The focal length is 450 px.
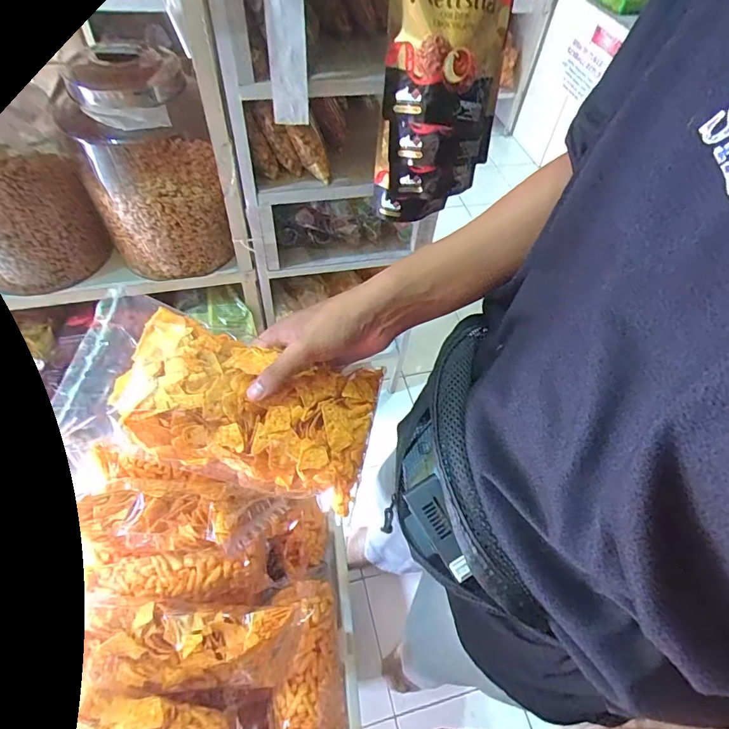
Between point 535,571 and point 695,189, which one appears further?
point 535,571

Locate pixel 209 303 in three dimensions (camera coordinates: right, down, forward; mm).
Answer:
(-348, -137, 1017)

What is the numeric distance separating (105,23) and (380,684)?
2301 millimetres

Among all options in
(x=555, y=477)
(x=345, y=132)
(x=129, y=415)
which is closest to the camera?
(x=555, y=477)

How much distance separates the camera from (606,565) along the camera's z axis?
23.2 centimetres

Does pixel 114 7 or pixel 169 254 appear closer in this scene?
pixel 169 254

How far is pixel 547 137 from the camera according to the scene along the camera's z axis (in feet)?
7.59

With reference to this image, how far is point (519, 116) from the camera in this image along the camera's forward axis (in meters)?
2.37

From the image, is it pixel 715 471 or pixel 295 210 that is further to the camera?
pixel 295 210

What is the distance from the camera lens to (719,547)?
19.1 cm

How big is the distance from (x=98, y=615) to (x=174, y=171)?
0.75 meters

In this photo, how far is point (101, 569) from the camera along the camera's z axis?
46.0cm

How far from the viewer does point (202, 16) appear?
0.56 metres

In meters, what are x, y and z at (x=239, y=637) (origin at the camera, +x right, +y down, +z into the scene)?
(-0.119, 0.261, 0.434)

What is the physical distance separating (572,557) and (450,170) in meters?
0.67

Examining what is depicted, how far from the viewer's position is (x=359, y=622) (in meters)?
1.16

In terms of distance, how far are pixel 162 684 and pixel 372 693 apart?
2.736ft

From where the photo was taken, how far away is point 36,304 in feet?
2.96

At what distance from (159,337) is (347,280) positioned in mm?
873

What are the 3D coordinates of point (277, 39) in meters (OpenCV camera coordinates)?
(-0.122, -0.453, 0.633)

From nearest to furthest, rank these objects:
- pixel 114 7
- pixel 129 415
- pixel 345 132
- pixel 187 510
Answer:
pixel 129 415
pixel 187 510
pixel 345 132
pixel 114 7

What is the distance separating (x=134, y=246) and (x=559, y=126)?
7.011 ft

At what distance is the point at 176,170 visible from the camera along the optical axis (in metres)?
0.86
